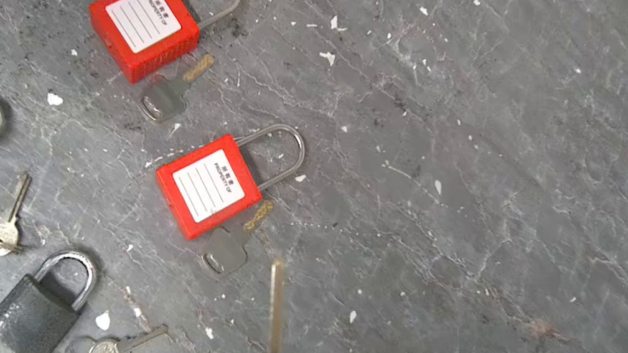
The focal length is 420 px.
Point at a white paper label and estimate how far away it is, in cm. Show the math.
Position in the image: (142, 17)
Opposite edges: (118, 31), (167, 5)
Apparent span = √((167 - 118)² + (31 - 5)²) = 55 px
True span ≈ 3.0 cm
Distance = focal length × true span / apparent span = 420 × 3.0 / 55 = 22.9 cm
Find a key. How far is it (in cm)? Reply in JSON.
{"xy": [0, 235], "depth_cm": 20.7}
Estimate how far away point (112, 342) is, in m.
0.214
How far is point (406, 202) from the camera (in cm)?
28.1
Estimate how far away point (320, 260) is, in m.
0.257
